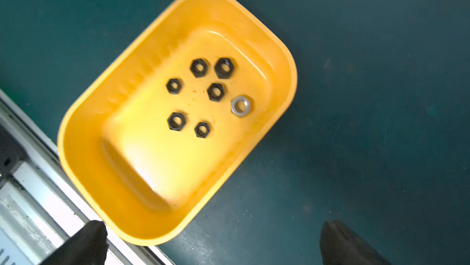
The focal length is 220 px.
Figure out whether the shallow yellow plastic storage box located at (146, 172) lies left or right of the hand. The side of the gripper that the shallow yellow plastic storage box located at (146, 172) is on is the left.
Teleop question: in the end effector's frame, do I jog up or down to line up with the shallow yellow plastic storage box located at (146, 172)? For pointing at the shallow yellow plastic storage box located at (146, 172), the required vertical shift in gripper coordinates is down.
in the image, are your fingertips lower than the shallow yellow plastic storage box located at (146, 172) Yes.
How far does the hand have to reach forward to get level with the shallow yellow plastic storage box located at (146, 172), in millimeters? The remaining forward travel before the fingers are even with the shallow yellow plastic storage box located at (146, 172) is 161 millimeters.
